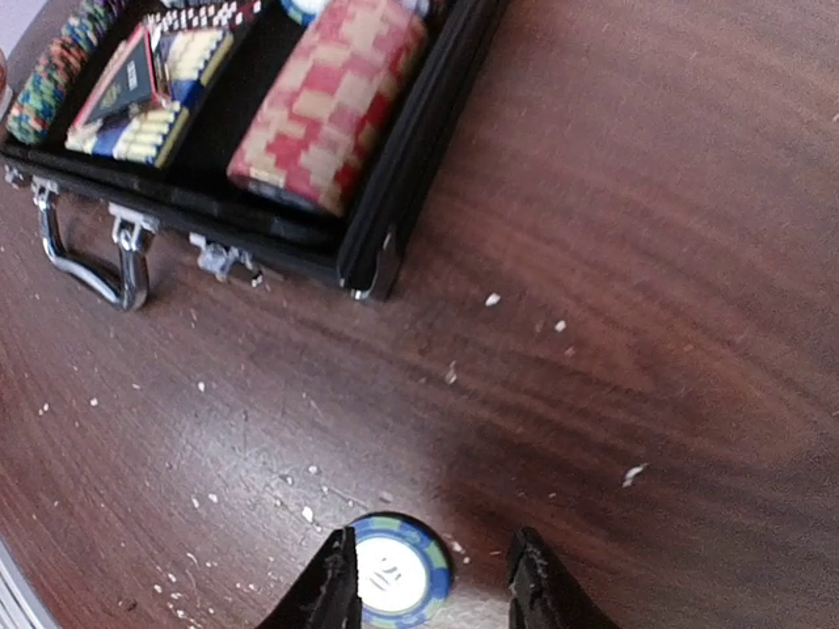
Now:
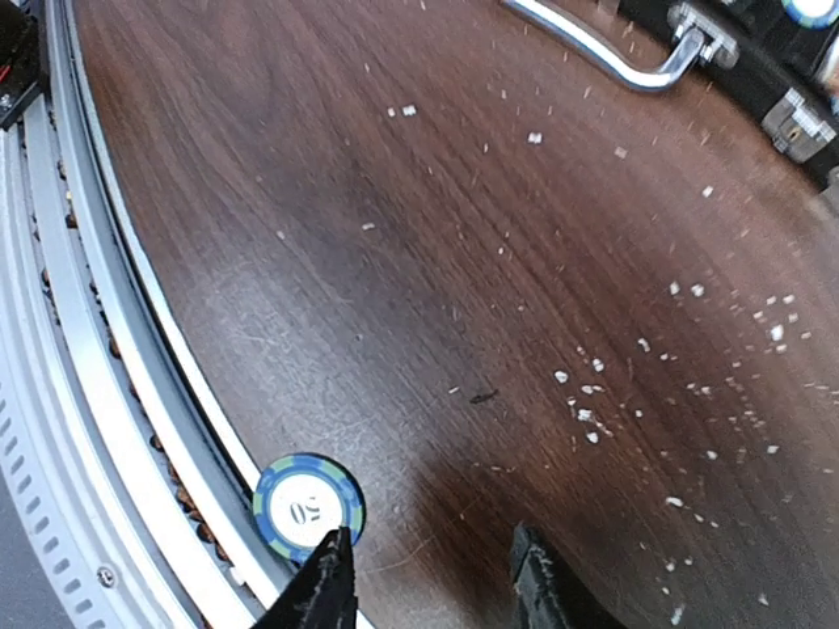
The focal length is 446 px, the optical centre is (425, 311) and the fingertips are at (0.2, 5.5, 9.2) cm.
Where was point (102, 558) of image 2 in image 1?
out of view
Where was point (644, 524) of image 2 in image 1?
out of view
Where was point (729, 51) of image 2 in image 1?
[149, 229]
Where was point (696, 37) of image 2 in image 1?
[125, 233]
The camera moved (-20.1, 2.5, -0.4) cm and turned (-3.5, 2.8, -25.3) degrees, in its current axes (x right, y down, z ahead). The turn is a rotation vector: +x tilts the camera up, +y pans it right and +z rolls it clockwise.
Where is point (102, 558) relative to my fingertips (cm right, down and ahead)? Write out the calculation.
Match in image 1: out of view, so can't triangulate
Depth ~ 13.6 cm
Right of the camera ~ -14.0 cm
Down from the camera ~ 10.7 cm
From the fingertips = (right, down, depth) - fingertips = (-14.0, 10.7, 13.6) - (0.2, 5.5, 9.2) = (-14.2, 5.2, 4.4) cm
Between the fingers? no
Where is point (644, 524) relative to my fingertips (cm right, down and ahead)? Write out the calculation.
Match in image 1: out of view, so can't triangulate
Depth ~ 12.7 cm
Right of the camera ~ 7.4 cm
Down from the camera ~ 7.3 cm
From the fingertips = (right, down, depth) - fingertips = (7.4, 7.3, 12.7) - (0.2, 5.5, 9.2) = (7.2, 1.8, 3.5) cm
Between the fingers? no
